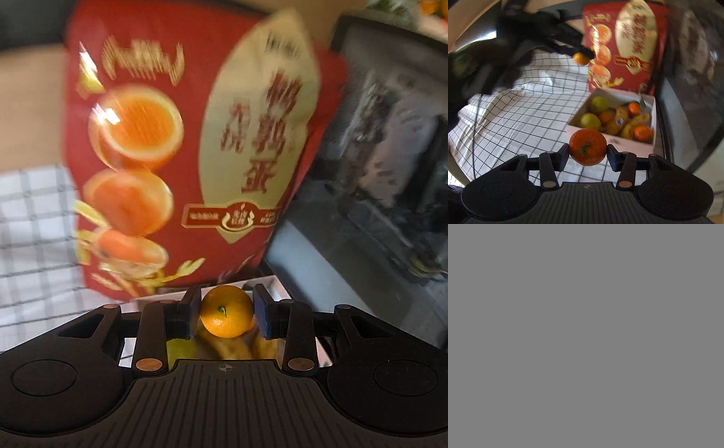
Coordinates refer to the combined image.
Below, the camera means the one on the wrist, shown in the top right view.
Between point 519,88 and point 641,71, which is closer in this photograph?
point 641,71

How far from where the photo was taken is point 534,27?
12.6 cm

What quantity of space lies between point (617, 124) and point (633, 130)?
0.138 feet

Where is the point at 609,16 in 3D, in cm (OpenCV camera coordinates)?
(6.5, -30.1, 29.5)

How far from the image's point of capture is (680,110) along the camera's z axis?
22.8 centimetres

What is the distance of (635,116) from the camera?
0.34m

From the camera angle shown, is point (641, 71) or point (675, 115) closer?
point (675, 115)

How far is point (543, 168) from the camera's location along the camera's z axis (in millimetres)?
70

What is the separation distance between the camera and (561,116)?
0.42 m

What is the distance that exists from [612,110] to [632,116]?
0.06 meters

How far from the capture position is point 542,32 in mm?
135

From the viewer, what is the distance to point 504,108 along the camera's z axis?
1.580 feet

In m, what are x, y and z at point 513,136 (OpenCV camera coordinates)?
(-0.236, 0.063, 0.356)

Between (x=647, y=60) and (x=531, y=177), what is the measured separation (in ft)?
1.41

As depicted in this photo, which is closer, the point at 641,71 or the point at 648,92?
the point at 641,71

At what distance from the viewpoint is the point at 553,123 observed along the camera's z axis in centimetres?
39.0

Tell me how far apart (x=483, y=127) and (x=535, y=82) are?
1.014 feet
